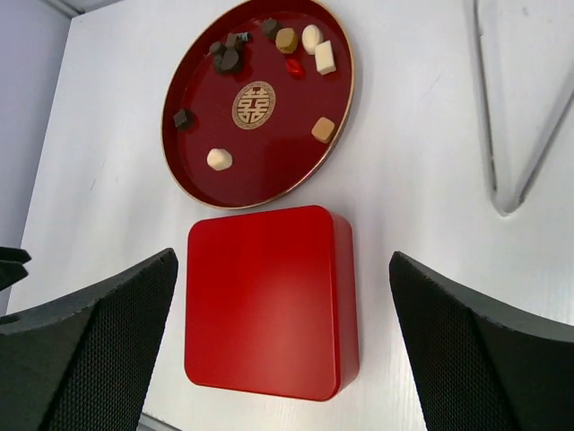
**Question:** What would you say the width of the red box at column 272, row 310 is? A rough figure will do.
**Answer:** 0.19 metres

**Question:** At what distance from the camera does the glossy red plate at column 278, row 153 appear? A rough figure will do.
**Answer:** 0.45 metres

